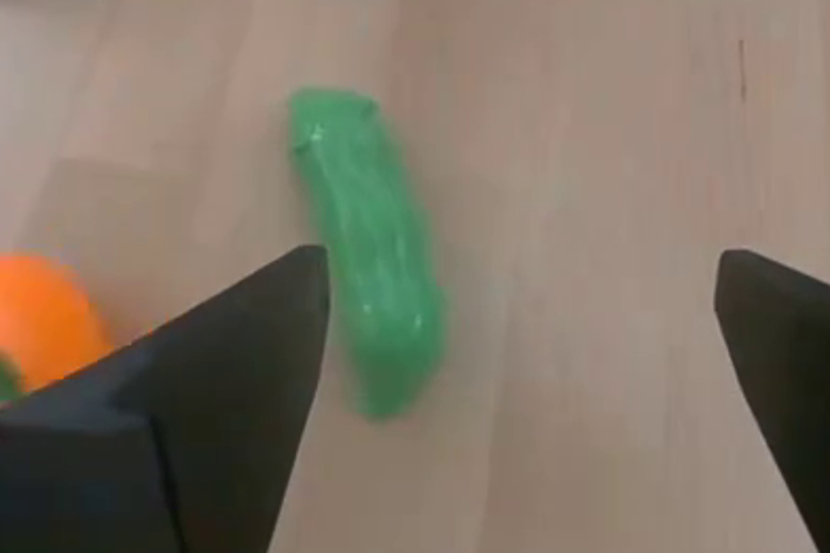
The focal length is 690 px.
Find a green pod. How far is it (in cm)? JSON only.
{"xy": [371, 219], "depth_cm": 17.7}
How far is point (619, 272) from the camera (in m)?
0.204
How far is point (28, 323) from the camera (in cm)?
15.0
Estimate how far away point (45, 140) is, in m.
0.207
